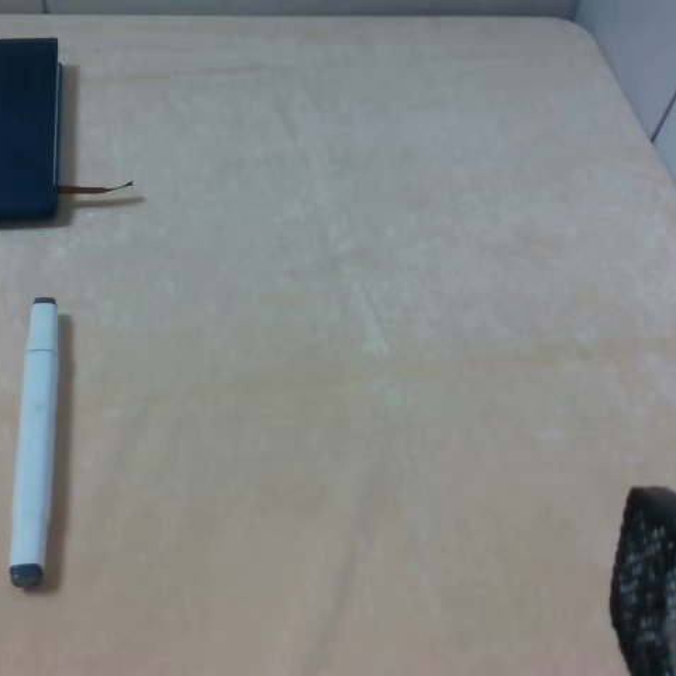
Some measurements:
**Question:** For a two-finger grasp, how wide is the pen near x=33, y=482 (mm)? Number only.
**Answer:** 15

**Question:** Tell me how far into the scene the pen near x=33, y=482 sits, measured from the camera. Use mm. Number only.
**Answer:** 373

